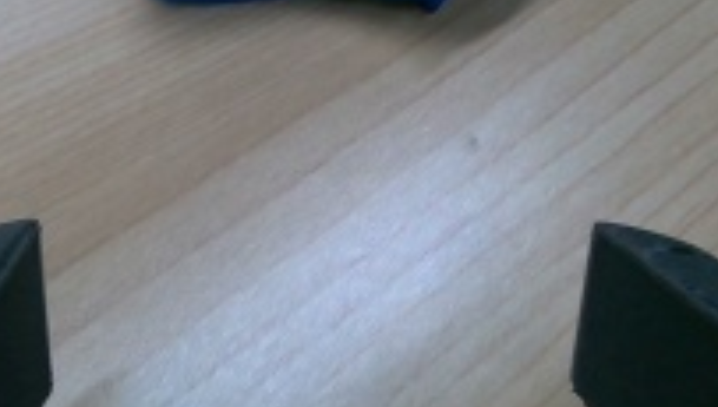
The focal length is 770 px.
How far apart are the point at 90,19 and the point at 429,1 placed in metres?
0.072

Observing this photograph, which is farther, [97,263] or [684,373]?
[97,263]

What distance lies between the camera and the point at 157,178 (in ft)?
0.459

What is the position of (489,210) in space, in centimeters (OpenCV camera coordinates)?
(2.3, 0.1, 14.7)

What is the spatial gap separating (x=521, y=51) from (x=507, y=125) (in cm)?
2.1

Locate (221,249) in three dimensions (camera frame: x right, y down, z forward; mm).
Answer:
(-25, 8, 134)

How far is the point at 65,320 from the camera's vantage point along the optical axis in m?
0.123

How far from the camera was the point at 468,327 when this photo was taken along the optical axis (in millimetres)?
133

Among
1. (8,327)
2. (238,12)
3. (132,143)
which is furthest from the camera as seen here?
(238,12)

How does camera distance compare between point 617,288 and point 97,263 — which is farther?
point 97,263

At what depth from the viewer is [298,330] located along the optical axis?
0.128m

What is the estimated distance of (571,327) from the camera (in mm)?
136

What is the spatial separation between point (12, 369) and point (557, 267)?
9.6 centimetres

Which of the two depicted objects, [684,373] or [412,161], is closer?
[684,373]

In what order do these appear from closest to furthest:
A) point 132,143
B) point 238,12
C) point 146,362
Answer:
point 146,362 → point 132,143 → point 238,12

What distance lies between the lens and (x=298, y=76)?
158 millimetres

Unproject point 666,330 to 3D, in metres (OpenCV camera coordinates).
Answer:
(0.032, 0.014, 0.086)

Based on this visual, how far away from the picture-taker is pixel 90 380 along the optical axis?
0.118 metres

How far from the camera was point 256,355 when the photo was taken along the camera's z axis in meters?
0.125

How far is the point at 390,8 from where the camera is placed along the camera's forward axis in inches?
6.75

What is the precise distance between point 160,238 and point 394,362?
0.046m

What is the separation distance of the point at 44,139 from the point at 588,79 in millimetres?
111

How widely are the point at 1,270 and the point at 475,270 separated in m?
0.084
